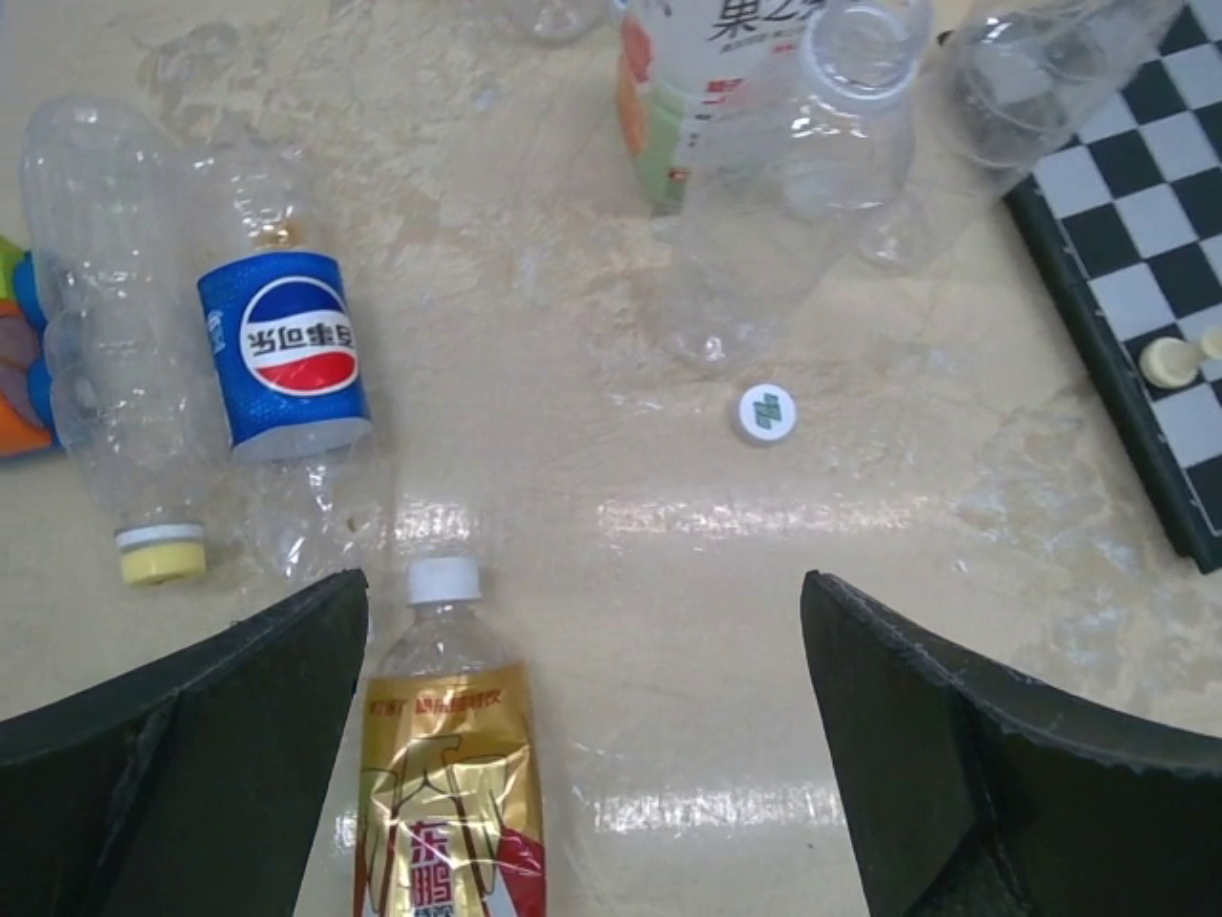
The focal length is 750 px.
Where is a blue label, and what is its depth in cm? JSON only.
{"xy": [273, 306], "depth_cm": 30.9}
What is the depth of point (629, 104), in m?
0.356
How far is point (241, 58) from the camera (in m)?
0.391
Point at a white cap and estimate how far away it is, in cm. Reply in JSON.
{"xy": [434, 577], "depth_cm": 31.0}
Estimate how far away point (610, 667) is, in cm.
34.6
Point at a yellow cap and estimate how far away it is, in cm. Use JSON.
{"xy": [149, 564], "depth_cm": 29.3}
